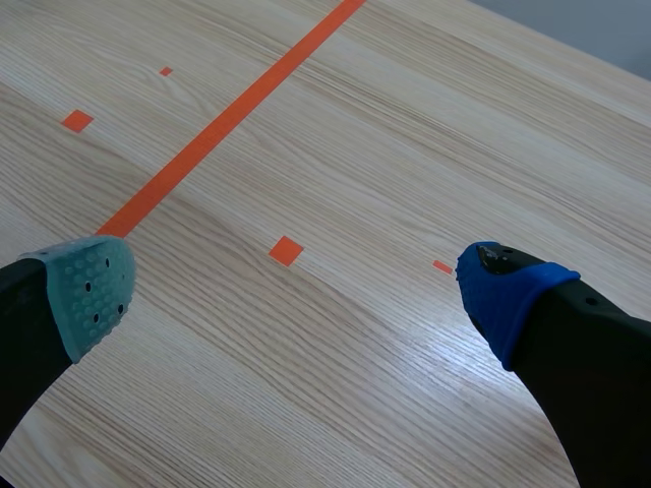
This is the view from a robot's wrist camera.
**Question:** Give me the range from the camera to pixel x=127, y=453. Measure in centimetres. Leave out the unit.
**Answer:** 23.2

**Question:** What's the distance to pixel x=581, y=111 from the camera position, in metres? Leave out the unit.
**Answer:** 0.393

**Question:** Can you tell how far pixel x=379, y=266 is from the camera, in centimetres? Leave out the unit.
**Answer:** 30.0

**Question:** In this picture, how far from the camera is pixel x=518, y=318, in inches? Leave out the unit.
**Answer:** 3.5

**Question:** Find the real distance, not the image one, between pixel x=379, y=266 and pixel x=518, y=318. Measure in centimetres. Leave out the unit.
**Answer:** 21.2

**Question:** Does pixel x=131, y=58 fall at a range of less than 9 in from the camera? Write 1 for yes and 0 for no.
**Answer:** 0

